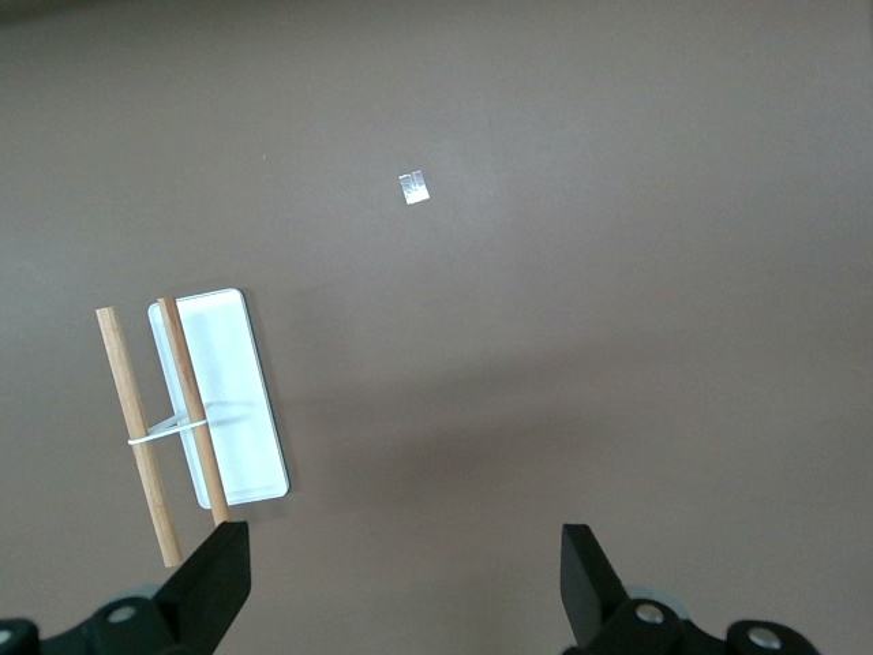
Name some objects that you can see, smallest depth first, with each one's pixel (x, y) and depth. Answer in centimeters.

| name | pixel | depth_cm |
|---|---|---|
| wooden stick | [113, 339] | 45.0 |
| white zip tie | [180, 422] | 53.0 |
| small silver square | [415, 188] | 55.6 |
| white rectangular tray | [217, 328] | 57.7 |

